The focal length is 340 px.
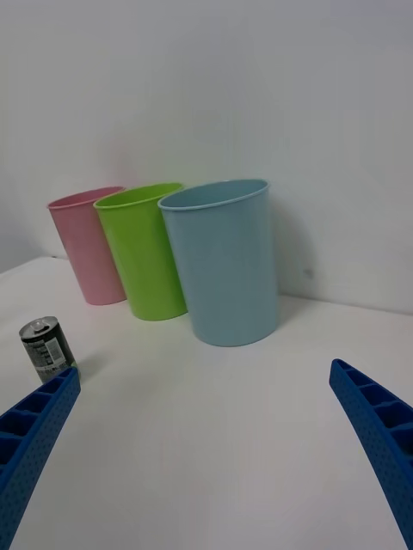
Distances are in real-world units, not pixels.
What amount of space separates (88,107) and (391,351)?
29.04 inches

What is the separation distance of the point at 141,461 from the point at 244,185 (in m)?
0.411

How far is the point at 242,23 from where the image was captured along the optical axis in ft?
1.567

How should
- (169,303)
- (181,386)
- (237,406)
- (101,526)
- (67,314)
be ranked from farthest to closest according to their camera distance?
(67,314)
(169,303)
(181,386)
(237,406)
(101,526)

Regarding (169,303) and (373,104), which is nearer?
(373,104)

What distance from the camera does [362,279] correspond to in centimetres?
53.4

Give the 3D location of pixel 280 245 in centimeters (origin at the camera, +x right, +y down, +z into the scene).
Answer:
(13.6, -5.6, 59.2)

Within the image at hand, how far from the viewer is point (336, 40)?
0.422 metres

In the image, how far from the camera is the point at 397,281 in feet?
1.650

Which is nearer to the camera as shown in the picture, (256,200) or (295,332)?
(256,200)

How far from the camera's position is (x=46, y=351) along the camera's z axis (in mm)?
459

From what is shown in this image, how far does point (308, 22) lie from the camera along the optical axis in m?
0.431

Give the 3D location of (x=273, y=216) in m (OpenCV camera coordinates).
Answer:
(0.120, -0.103, 0.577)

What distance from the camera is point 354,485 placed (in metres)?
0.300

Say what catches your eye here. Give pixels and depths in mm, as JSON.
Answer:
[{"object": "can", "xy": [46, 349], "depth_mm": 458}]

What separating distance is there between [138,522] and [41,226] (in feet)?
3.223

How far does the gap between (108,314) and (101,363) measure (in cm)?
16.5

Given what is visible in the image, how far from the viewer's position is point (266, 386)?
429 mm
